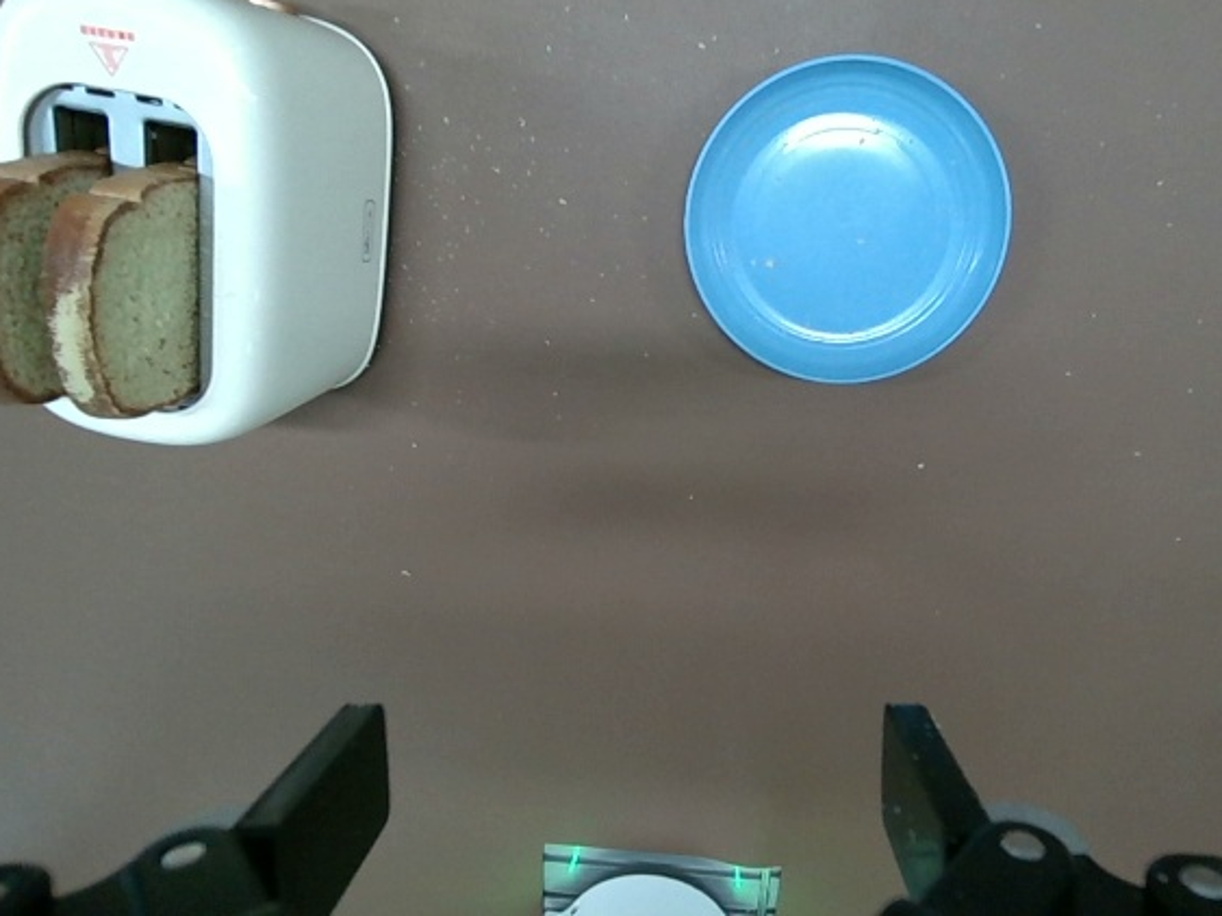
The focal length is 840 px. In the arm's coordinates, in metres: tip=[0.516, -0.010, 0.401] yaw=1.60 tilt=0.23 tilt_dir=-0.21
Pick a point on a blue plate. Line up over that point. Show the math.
Blue plate: pixel (849, 194)
Where the gripper would land: (708, 313)
Offset right in the picture ≈ 0.088 m
Offset up in the picture ≈ 0.070 m
Picture right, in the arm's axes = (cos(yaw), sin(yaw)) = (cos(1.60), sin(1.60)) = (-0.029, 1.000)
Picture up, in the arm's axes = (-sin(yaw), cos(yaw)) = (-1.000, -0.029)
Move = offset right * picture right + offset up * picture up = 0.088 * (-0.029, 1.000) + 0.070 * (-1.000, -0.029) = (-0.073, 0.086) m
New position = tip + move = (0.516, -0.010) + (-0.073, 0.086) = (0.443, 0.076) m
Distance to move = sqrt((-0.073)^2 + 0.086^2) = 0.113 m
Already lined up (within 0.02 m)? 0.113 >= 0.02, so no
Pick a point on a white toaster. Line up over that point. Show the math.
White toaster: pixel (155, 68)
Where the gripper would land: (708, 313)
Offset right in the picture ≈ -0.240 m
Offset up in the picture ≈ 0.142 m
Picture right, in the arm's axes = (cos(yaw), sin(yaw)) = (cos(1.60), sin(1.60)) = (-0.029, 1.000)
Picture up, in the arm's axes = (-sin(yaw), cos(yaw)) = (-1.000, -0.029)
Move = offset right * picture right + offset up * picture up = -0.240 * (-0.029, 1.000) + 0.142 * (-1.000, -0.029) = (-0.135, -0.244) m
New position = tip + move = (0.516, -0.010) + (-0.135, -0.244) = (0.381, -0.254) m
Distance to move = sqrt((-0.135)^2 + (-0.244)^2) = 0.279 m
Already lined up (within 0.02 m)? 0.279 >= 0.02, so no
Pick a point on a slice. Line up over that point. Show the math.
Slice: pixel (122, 274)
Where the gripper would land: (708, 313)
Offset right in the picture ≈ -0.235 m
Offset up in the picture ≈ 0.058 m
Picture right, in the arm's axes = (cos(yaw), sin(yaw)) = (cos(1.60), sin(1.60)) = (-0.029, 1.000)
Picture up, in the arm's axes = (-sin(yaw), cos(yaw)) = (-1.000, -0.029)
Move = offset right * picture right + offset up * picture up = -0.235 * (-0.029, 1.000) + 0.058 * (-1.000, -0.029) = (-0.051, -0.237) m
New position = tip + move = (0.516, -0.010) + (-0.051, -0.237) = (0.465, -0.247) m
Distance to move = sqrt((-0.051)^2 + (-0.237)^2) = 0.242 m
Already lined up (within 0.02 m)? 0.242 >= 0.02, so no
